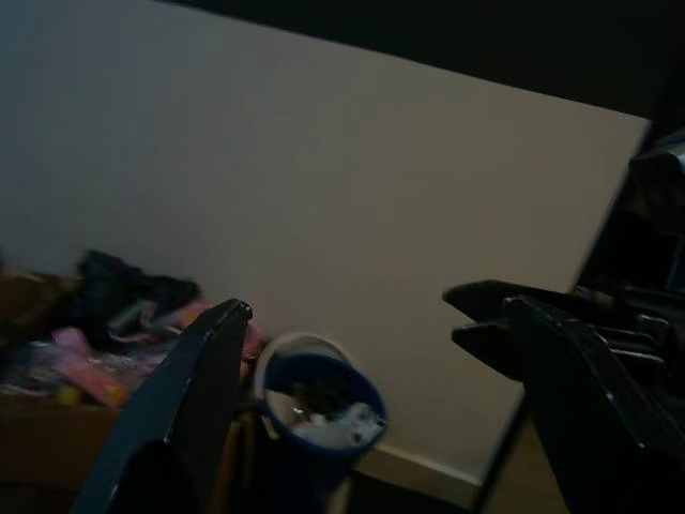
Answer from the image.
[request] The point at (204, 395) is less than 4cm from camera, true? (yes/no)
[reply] No.
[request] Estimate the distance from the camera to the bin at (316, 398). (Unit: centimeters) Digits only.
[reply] 98.6
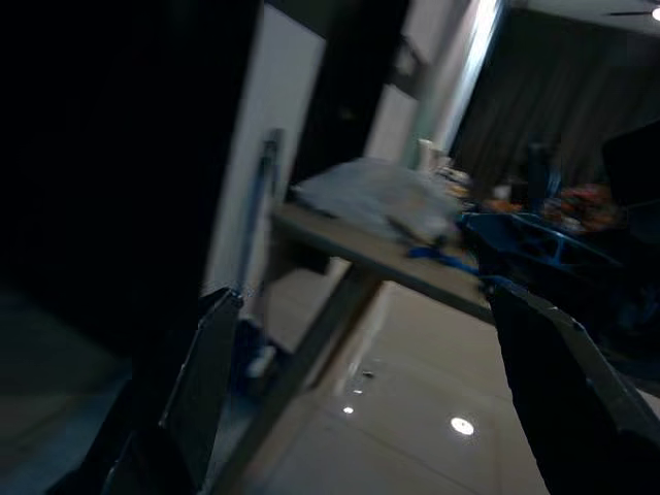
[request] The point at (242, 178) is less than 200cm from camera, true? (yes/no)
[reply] Yes.
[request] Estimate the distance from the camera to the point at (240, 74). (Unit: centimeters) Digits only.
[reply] 88.6
